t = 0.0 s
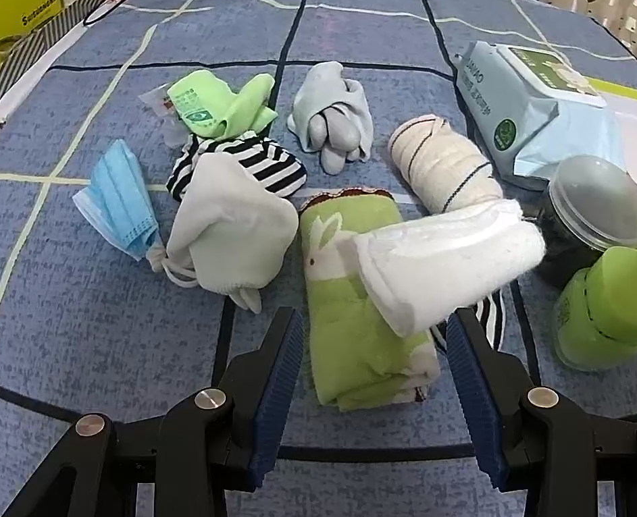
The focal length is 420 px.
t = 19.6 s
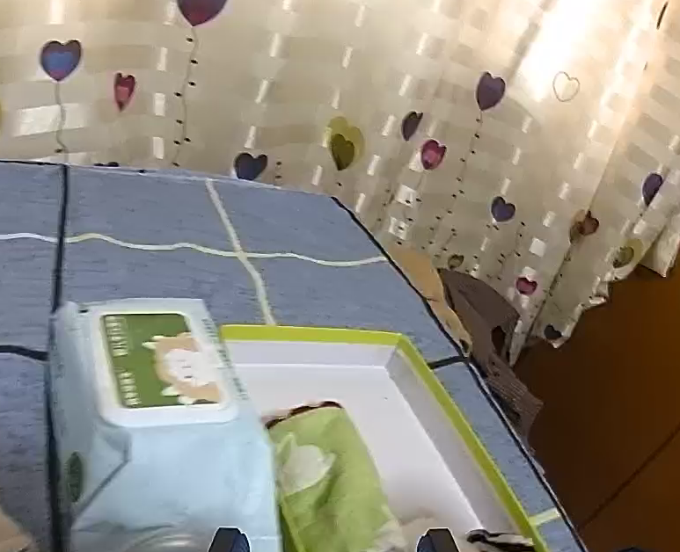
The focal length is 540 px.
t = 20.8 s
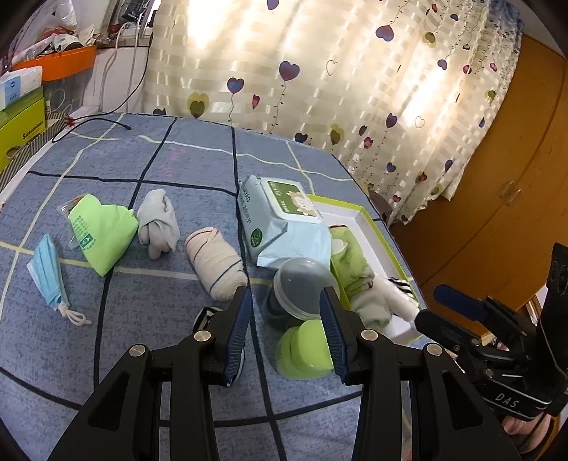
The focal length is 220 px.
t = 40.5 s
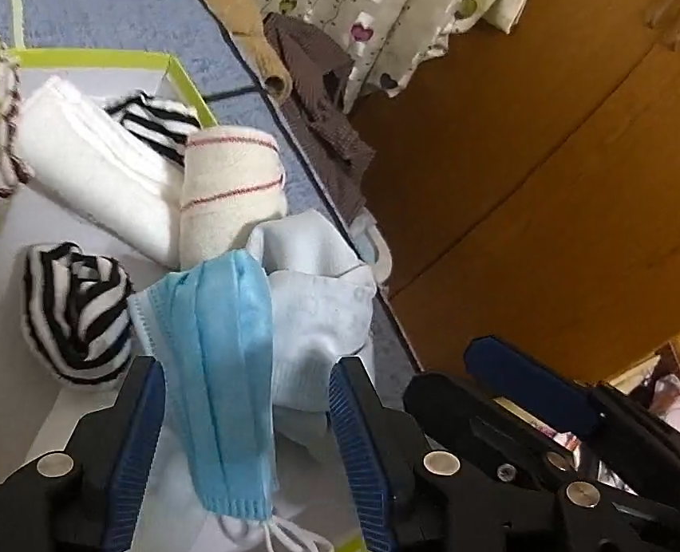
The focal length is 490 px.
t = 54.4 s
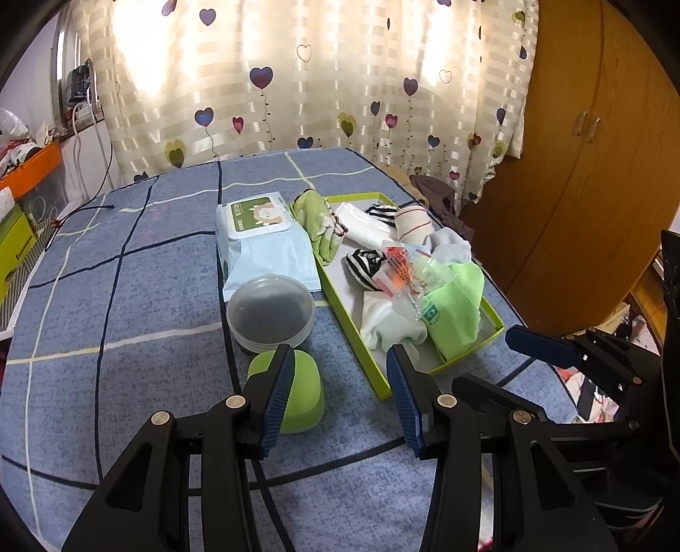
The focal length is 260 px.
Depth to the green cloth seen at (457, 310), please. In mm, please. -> roughly 243 millimetres
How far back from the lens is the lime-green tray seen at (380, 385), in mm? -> roughly 199 millimetres
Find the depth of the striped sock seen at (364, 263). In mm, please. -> roughly 275 millimetres
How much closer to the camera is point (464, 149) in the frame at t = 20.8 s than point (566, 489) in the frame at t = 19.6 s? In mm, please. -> 336 millimetres
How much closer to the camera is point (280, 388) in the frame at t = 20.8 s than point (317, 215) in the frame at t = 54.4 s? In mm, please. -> 107 millimetres
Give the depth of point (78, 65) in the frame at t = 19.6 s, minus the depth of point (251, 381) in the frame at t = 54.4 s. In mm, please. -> 418 millimetres
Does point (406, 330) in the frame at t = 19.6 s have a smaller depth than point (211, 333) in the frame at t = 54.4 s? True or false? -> false
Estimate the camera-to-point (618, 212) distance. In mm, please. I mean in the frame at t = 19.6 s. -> roughly 897 millimetres
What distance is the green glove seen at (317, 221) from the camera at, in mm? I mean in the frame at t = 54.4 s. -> roughly 286 millimetres
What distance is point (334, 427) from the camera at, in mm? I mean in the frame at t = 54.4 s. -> roughly 190 millimetres
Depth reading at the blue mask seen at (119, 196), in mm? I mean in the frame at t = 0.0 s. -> roughly 221 millimetres
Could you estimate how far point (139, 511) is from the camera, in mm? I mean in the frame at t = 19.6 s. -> roughly 198 millimetres
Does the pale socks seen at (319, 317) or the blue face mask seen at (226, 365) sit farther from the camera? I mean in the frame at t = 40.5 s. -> the pale socks
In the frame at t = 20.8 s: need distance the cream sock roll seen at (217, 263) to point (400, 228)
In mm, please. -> roughly 1146 millimetres
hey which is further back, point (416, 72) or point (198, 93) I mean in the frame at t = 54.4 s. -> point (416, 72)
